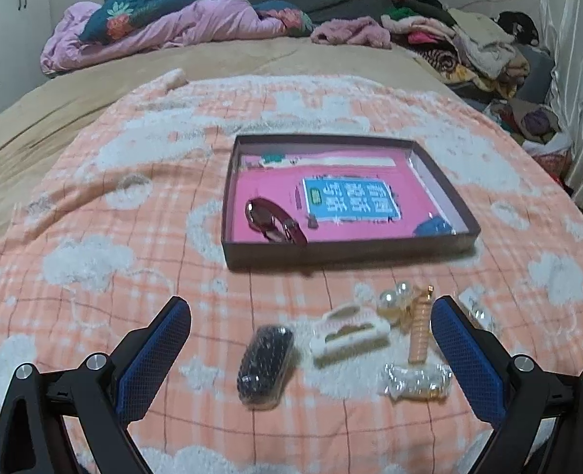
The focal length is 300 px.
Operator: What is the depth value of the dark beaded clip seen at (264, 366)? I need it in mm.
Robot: 222 mm
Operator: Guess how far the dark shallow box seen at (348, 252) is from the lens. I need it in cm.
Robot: 30.3 cm
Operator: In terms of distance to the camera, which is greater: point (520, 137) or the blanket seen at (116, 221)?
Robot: Point (520, 137)
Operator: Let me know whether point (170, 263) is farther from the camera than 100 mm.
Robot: Yes
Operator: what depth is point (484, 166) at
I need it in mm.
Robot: 495 mm
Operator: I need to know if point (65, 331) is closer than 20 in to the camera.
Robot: Yes
